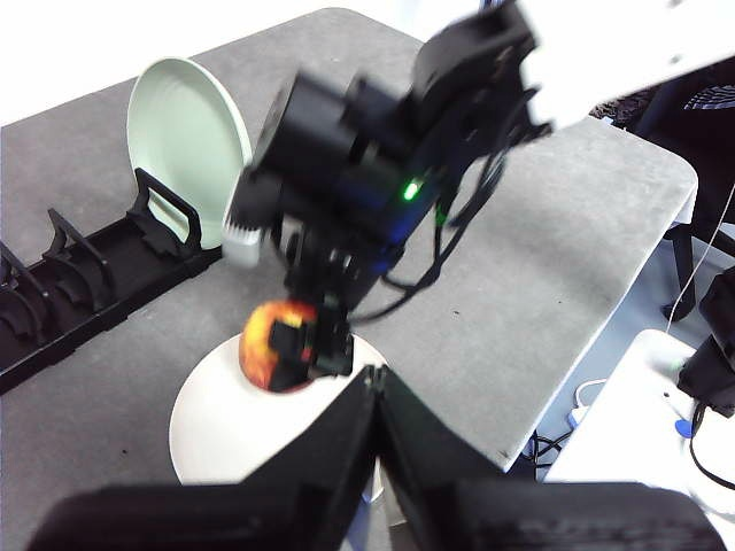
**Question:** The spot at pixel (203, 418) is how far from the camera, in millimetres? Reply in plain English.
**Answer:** Somewhere near 455 millimetres.

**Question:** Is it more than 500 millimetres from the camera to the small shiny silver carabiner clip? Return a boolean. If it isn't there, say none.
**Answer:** none

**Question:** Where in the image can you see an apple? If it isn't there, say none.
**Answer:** (257, 342)

